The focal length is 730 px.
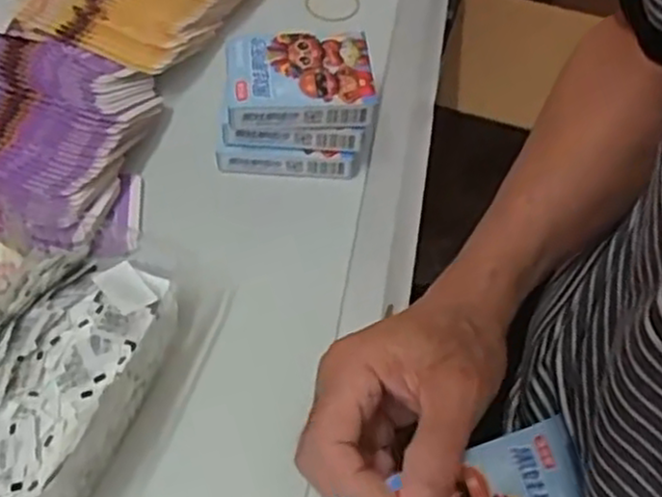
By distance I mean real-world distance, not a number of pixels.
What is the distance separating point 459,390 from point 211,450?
29.9 centimetres

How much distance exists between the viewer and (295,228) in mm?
693

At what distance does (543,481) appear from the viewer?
1.131ft

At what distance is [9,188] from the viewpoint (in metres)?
0.433

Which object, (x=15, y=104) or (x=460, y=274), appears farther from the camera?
(x=15, y=104)

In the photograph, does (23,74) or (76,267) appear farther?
(23,74)

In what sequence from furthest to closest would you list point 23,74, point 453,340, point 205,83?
point 205,83, point 23,74, point 453,340

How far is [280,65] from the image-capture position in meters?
0.461

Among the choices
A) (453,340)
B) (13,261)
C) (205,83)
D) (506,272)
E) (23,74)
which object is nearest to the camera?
(453,340)

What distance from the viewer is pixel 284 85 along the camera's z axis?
0.453m

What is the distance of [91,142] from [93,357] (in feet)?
0.506

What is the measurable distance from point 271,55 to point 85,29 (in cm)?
15.3

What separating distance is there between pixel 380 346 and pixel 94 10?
0.351 m

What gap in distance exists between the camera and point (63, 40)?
1.669 feet

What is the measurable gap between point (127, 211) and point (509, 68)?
768 millimetres

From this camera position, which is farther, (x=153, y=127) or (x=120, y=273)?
(x=153, y=127)

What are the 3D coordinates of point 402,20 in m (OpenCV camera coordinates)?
(0.061, -0.197, 0.637)

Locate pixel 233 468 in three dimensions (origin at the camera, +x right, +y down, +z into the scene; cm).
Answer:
(-7.7, 17.3, 56.6)

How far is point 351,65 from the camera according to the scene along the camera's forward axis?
46.9 centimetres

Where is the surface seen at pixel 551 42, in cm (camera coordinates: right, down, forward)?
(31.4, -29.4, 106.8)

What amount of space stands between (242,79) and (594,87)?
8.01 inches

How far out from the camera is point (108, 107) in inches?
18.54

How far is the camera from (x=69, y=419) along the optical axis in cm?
33.3
